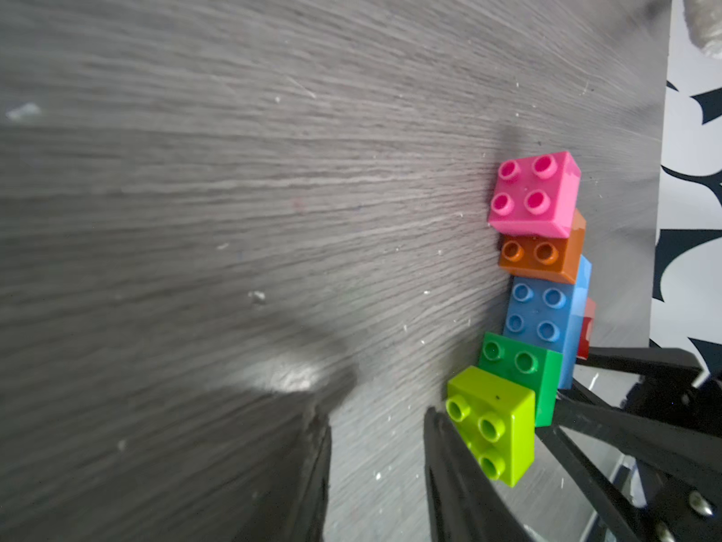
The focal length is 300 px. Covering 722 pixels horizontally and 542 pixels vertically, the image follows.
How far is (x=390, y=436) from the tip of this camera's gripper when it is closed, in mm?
25

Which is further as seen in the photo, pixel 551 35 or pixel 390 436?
pixel 551 35

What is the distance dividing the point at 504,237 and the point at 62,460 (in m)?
0.168

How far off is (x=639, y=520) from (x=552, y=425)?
0.047m

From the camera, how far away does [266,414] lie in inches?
3.40

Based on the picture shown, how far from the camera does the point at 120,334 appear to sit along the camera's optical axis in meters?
0.065

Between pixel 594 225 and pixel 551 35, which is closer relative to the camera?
pixel 551 35

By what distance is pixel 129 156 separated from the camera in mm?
62

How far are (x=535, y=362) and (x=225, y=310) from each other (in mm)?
123

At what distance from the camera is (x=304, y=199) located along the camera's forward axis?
8.6cm

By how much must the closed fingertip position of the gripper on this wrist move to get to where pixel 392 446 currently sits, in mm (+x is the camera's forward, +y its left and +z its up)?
(23, -8, -16)

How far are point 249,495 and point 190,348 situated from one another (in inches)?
1.71

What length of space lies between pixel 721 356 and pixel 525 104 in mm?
591

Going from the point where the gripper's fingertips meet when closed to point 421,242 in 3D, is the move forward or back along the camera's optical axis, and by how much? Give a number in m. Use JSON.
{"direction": "forward", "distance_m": 0.020}

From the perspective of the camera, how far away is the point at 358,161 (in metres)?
0.095

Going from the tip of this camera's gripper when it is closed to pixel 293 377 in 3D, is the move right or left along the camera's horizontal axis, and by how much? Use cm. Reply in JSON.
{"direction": "left", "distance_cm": 2.4}

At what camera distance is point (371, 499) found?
11.5 centimetres

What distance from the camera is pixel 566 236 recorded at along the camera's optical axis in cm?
12.9

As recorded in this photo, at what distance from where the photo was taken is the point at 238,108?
0.240 ft

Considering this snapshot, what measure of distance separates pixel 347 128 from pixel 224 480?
9.7cm

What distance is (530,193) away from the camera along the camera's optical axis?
127 mm

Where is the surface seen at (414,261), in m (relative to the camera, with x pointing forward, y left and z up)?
(0.115, -0.021, 0.004)

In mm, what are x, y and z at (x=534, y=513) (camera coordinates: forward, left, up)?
(218, -125, -163)

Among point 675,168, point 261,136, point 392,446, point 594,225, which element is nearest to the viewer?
point 261,136

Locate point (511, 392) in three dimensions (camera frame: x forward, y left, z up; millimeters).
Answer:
(121, -61, -46)

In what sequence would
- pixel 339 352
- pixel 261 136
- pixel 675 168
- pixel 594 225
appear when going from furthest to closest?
pixel 675 168, pixel 594 225, pixel 339 352, pixel 261 136

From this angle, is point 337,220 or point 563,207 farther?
point 563,207
